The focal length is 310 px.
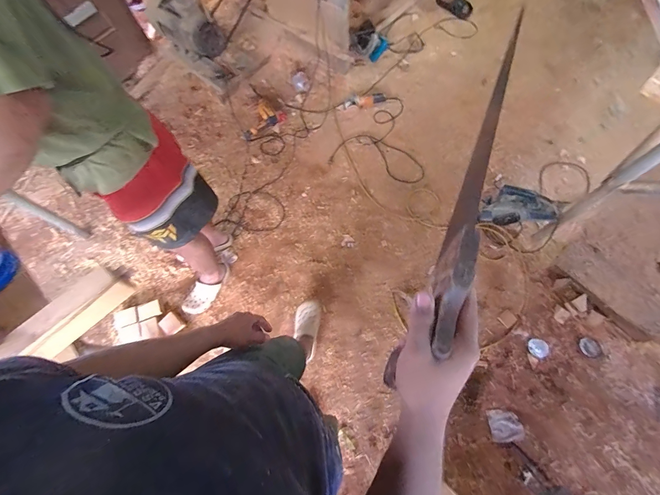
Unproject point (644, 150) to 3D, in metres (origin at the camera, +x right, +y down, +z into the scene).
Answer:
(1.041, -0.319, 1.028)

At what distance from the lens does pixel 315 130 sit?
1881 mm

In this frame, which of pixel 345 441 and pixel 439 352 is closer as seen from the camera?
pixel 439 352

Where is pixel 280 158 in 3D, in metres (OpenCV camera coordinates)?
(-0.288, -0.523, 1.828)

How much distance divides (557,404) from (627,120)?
5.341 ft

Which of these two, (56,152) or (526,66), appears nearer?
(56,152)

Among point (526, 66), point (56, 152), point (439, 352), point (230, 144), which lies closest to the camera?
point (439, 352)

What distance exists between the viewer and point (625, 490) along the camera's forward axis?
121.5 centimetres

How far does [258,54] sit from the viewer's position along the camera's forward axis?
2.02 m

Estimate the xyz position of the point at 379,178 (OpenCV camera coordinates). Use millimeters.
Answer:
(279, -396, 1769)

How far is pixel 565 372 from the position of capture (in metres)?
1.36

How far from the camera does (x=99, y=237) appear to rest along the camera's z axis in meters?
1.69

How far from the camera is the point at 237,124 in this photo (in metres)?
1.98

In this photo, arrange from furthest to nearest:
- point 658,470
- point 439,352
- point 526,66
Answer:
point 526,66, point 658,470, point 439,352

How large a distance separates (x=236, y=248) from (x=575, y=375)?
167.4 centimetres

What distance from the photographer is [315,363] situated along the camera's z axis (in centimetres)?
142.2

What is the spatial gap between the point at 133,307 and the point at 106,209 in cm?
64.4

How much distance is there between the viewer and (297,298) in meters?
1.54

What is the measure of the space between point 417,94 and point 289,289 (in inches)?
58.89

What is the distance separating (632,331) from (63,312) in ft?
6.60

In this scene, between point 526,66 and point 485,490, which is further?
point 526,66

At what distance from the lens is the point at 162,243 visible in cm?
100.8

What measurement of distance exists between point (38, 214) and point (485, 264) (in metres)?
2.42
